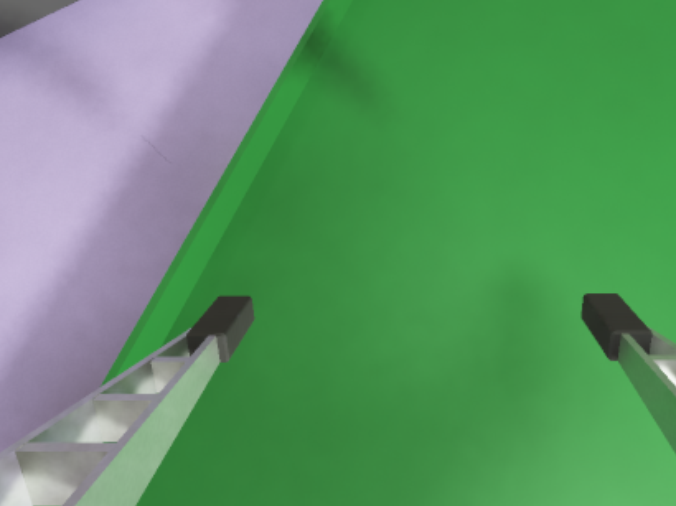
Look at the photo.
1. Between the point at 388,147 and the point at 42,45, which is at greater depth?
The point at 42,45.
2. Between the point at 152,91 and the tray seen at 511,180, which is at greater depth?
The point at 152,91.
3. Between the point at 79,307 and the point at 530,358, which is at greater depth?
The point at 79,307.
4. Could you work out the distance between the point at 79,307 and the tray seen at 511,180?
0.153 m.
5. how far apart the point at 42,45 and the point at 642,63
0.235 m.
6. Tell me the distance from the viewpoint to the point at 642,63.
0.159 m.
7. What's the distance to the point at 269,126 from the camera position?
0.161 m.
8. What's the straight distance from the point at 152,91 over to the point at 388,147?
0.093 m.
